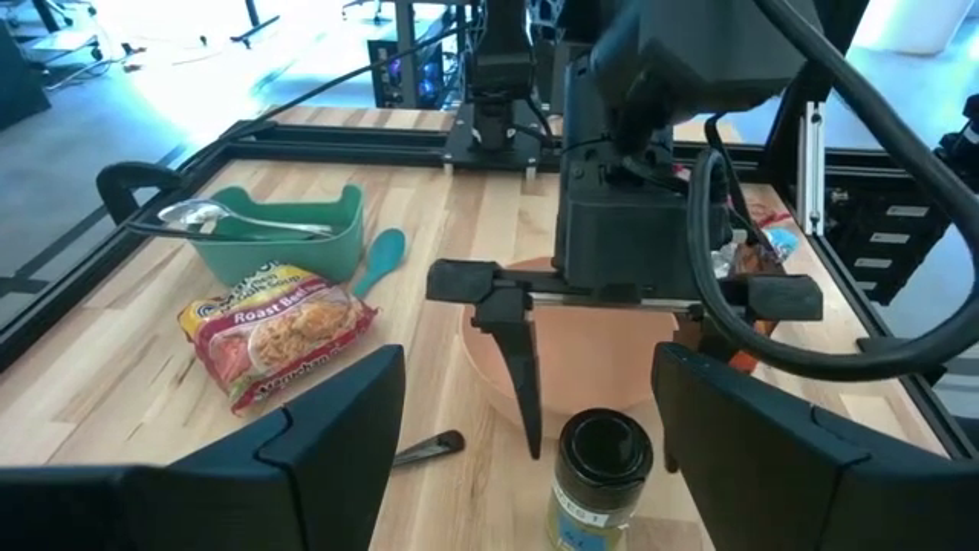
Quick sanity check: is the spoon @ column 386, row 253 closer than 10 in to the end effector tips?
no
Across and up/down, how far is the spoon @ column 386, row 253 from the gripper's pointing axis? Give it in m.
0.120 m to the left / 0.092 m down
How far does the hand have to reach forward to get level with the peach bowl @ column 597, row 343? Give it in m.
approximately 0.261 m
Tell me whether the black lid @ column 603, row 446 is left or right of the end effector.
right
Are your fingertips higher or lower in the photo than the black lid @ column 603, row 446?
higher
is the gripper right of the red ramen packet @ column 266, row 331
yes
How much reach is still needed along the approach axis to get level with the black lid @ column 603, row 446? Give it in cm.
approximately 9.8 cm
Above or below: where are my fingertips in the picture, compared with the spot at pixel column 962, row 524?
above
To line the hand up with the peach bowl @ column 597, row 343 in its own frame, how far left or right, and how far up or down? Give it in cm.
7.3 cm to the right / 12.8 cm down
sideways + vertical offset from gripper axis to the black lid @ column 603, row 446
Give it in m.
0.042 m to the right / 0.099 m down
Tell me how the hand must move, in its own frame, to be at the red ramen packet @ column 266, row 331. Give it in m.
0.180 m to the left / 0.107 m down / 0.237 m forward
